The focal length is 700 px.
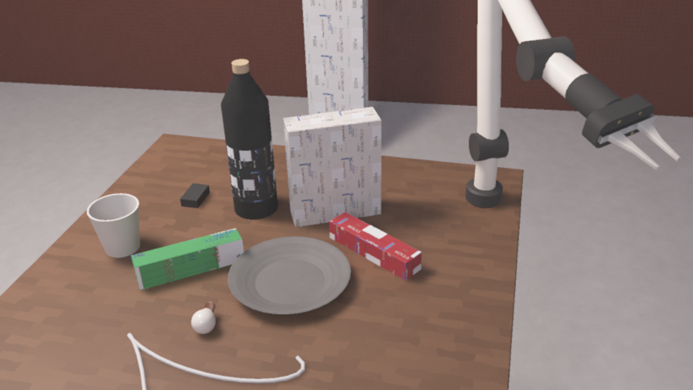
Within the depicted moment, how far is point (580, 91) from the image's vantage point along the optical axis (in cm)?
90.0

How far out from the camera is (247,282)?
119.8cm

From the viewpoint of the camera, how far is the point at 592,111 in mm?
887

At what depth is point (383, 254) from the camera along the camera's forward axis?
1.22 metres

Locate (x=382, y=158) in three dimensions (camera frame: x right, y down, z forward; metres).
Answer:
(0.081, -0.083, 1.570)

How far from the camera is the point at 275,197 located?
1386mm

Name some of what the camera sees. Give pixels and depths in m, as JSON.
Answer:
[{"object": "bottle", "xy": [249, 145], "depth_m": 1.286}, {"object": "block", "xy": [195, 196], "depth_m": 1.417}, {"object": "cup", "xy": [119, 230], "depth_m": 1.241}]

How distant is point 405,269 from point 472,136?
0.32 metres

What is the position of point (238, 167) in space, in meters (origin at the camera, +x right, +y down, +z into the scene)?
(-0.204, -0.052, 1.315)

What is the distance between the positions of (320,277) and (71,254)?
1.549 feet

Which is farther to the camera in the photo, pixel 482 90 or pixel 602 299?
pixel 602 299

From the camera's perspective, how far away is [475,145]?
1337 millimetres

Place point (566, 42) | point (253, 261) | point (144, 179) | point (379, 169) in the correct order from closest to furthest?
point (566, 42)
point (253, 261)
point (379, 169)
point (144, 179)

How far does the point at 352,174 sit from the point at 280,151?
0.34 m

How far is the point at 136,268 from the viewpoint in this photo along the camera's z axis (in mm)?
1176

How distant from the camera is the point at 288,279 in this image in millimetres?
1209

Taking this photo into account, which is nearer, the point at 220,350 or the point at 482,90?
the point at 220,350

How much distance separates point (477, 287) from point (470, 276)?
3.0 centimetres
